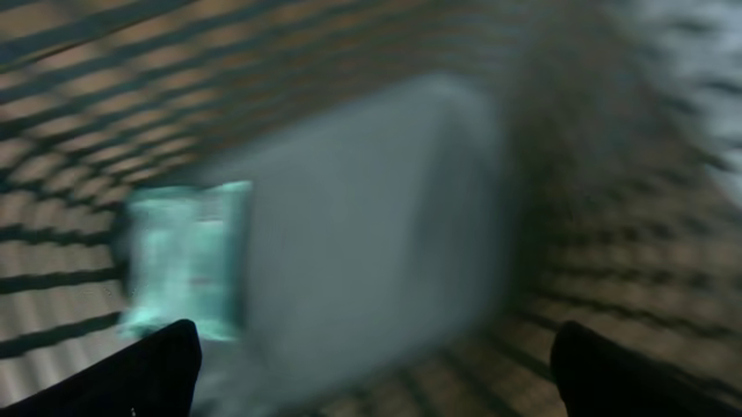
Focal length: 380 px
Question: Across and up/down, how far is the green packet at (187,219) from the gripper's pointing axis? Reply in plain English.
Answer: To line the gripper up with the green packet at (187,219) in its own frame, it should move 15.1 cm to the left and 6.9 cm down.

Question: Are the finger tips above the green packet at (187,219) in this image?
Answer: No.

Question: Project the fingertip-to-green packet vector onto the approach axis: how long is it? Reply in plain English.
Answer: The forward offset of the green packet from the gripper's fingertips along the gripper's pointing direction is 19.7 cm.

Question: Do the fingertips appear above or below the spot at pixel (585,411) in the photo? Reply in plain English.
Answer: In the photo, the fingertips are above the spot at pixel (585,411).

